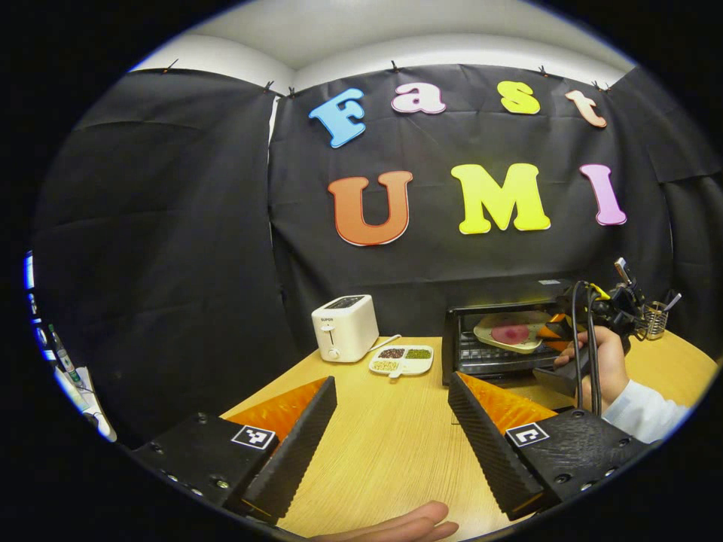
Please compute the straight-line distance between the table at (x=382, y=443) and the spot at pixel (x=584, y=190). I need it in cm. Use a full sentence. Measured in 3D, the distance from the table at (x=382, y=443) to the spot at pixel (x=584, y=190) is 104.0 centimetres.
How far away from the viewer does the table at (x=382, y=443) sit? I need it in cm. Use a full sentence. The table at (x=382, y=443) appears at a camera distance of 27.9 centimetres.
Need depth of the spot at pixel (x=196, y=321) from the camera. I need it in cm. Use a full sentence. The spot at pixel (x=196, y=321) lies at roughly 61.0 centimetres from the camera.
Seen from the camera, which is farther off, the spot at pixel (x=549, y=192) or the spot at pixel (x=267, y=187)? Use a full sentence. Of the spot at pixel (x=549, y=192) and the spot at pixel (x=267, y=187), the one sitting further away is the spot at pixel (x=267, y=187).
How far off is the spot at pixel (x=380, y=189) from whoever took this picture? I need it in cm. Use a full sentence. Measured from the camera, the spot at pixel (x=380, y=189) is 80.4 centimetres away.
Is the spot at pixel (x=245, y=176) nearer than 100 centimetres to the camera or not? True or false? true
